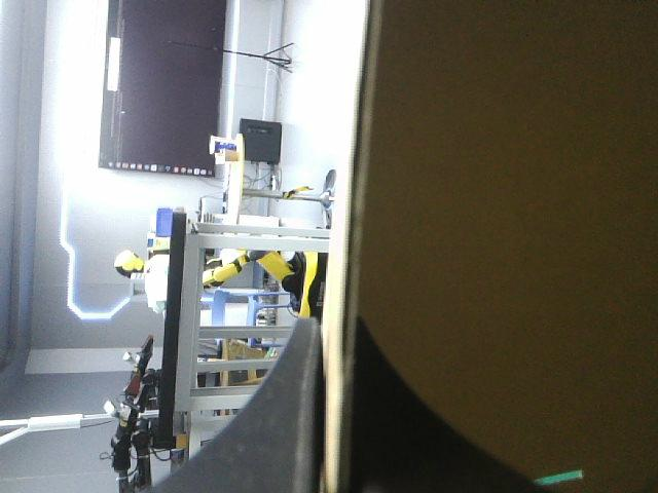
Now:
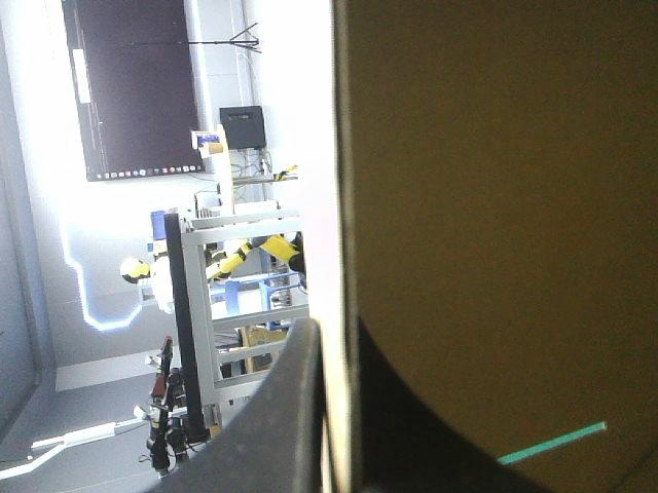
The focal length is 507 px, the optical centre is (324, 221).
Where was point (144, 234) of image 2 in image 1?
[146, 229]
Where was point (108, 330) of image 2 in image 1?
[89, 320]
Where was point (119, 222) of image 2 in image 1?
[122, 213]
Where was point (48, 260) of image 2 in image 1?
[45, 239]
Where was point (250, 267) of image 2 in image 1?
[241, 280]
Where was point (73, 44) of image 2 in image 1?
[112, 32]
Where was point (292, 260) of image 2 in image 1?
[286, 279]
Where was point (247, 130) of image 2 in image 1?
[264, 144]
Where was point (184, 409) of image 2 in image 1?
[155, 412]
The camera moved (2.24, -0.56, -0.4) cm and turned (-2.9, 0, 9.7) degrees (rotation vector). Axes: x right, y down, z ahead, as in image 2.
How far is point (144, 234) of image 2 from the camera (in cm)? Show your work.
Match in image 1: (146, 229)
Lens distortion: small
With the camera's turn undone = (146, 229) rotated by (2.9, 0, -9.7) degrees = (148, 233)
Parallax in x = 148 - 144 = 4 px, too small to triangulate
Depth by eye ≈ 674.0 cm
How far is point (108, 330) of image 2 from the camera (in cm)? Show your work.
Match in image 1: (89, 320)
Lens distortion: small
With the camera's turn undone = (89, 320) rotated by (2.9, 0, -9.7) degrees = (109, 331)
Parallax in x = 109 - 108 = 1 px, too small to triangulate
Depth by eye ≈ 689.3 cm
